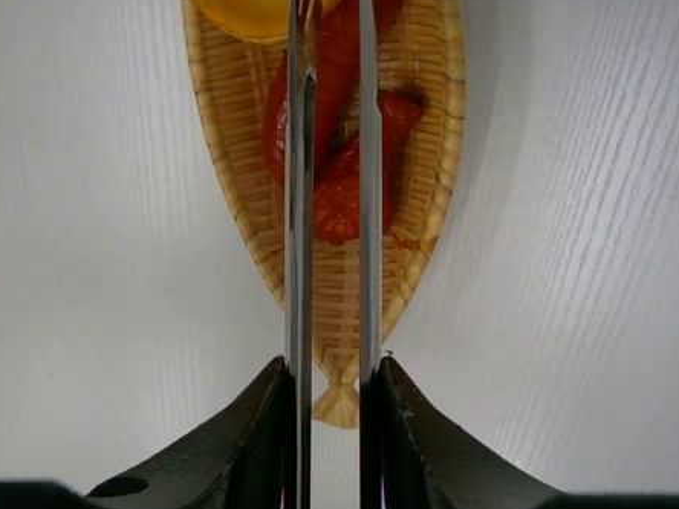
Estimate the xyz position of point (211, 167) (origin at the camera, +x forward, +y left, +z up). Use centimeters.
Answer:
(29.2, 6.2, 4.2)

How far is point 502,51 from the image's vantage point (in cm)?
23.2

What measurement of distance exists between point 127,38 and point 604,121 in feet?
0.684

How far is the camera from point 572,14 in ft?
0.720

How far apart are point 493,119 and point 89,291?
248 mm

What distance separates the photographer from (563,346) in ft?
0.916

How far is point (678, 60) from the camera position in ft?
0.707

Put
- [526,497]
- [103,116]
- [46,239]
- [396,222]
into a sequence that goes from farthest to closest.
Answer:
[46,239], [103,116], [396,222], [526,497]

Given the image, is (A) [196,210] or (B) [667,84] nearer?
(B) [667,84]

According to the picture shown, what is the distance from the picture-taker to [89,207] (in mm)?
325

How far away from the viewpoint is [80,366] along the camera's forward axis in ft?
1.264

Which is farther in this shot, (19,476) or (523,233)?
(19,476)

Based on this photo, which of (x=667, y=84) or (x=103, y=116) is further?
(x=103, y=116)

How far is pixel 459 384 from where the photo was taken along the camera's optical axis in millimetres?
306

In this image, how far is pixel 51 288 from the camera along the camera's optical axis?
36.1cm

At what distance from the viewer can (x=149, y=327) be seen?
1.154 feet

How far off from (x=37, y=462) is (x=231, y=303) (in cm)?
25.0

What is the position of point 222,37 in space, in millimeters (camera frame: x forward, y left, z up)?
(244, 47, 87)

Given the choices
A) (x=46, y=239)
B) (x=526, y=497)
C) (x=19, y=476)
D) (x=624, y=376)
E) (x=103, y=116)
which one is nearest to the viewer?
(x=526, y=497)

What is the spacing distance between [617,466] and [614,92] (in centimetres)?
19.0

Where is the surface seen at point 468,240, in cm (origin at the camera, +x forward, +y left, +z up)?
(27.0, -5.8, 0.6)

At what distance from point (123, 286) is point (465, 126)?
0.212m

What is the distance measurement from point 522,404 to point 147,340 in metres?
0.216
